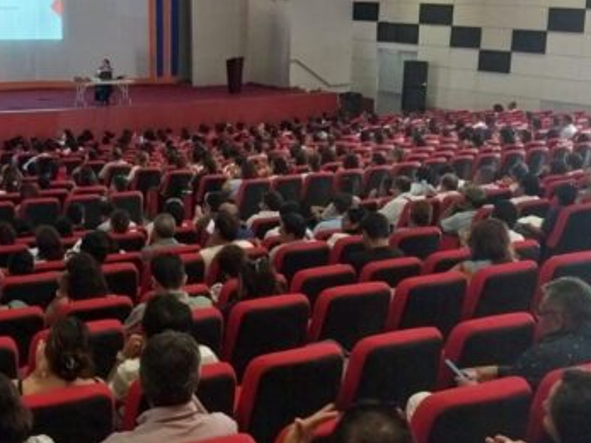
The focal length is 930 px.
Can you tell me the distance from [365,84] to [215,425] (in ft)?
69.2

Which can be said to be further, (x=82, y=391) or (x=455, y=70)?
(x=455, y=70)

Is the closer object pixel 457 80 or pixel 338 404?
pixel 338 404

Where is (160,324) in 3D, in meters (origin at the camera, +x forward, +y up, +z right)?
(3.72, -0.42, -0.54)

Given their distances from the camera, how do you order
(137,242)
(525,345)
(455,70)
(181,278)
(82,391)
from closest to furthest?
1. (82,391)
2. (525,345)
3. (181,278)
4. (137,242)
5. (455,70)

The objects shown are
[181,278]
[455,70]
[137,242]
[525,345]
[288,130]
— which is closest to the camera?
[525,345]

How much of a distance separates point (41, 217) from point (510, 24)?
14.0 m

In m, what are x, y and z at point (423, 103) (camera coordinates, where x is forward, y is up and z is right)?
(21.92, 2.72, 2.93)

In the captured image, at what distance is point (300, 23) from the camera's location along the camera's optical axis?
21.9 m

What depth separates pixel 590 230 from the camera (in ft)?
23.0

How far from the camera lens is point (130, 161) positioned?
1181cm

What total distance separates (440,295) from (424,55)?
18.0m

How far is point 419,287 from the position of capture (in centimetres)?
460

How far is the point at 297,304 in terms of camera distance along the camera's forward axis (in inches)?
170

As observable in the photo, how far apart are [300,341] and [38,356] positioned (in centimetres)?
139

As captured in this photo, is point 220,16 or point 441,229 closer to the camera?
point 441,229

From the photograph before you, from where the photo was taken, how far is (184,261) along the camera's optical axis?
225 inches

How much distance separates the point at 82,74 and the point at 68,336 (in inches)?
750

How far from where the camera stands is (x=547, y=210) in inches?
303

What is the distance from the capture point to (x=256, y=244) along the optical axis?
647cm

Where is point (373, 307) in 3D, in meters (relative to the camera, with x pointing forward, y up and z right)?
(4.58, -0.42, 0.38)

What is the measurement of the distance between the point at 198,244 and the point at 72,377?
3.64 m

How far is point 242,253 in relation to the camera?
5028 mm
